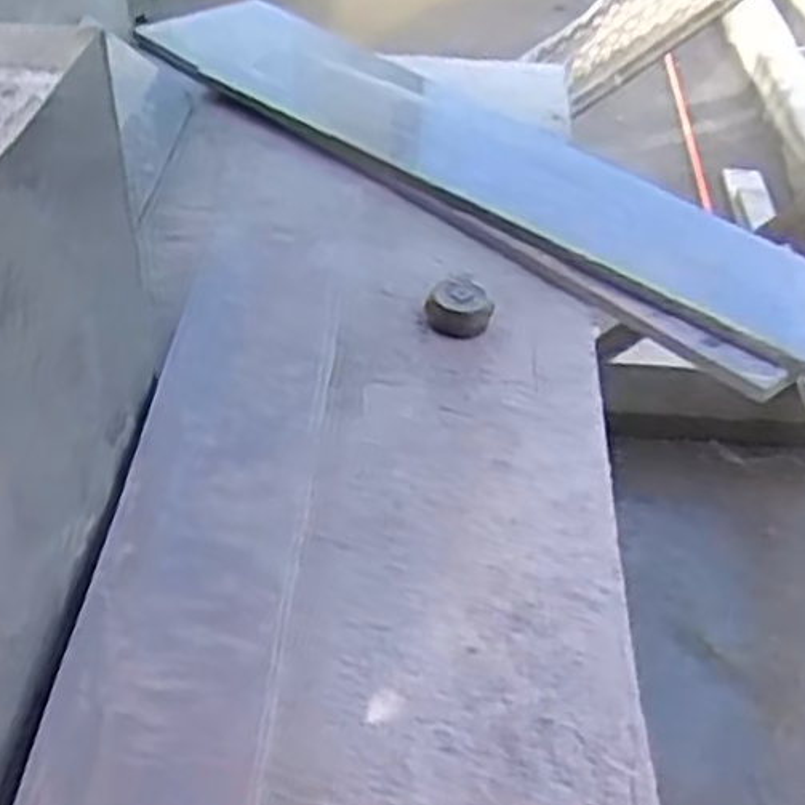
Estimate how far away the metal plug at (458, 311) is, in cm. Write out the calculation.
Opposite edges: (423, 307), (494, 307)
Actual size ≈ 7.8 cm
Apparent size = 494 - 423 = 71 px
Focal length ≈ 1100 px
Depth = focal length × actual size / apparent size = 1100 × 7.8 / 71 = 120.8 cm
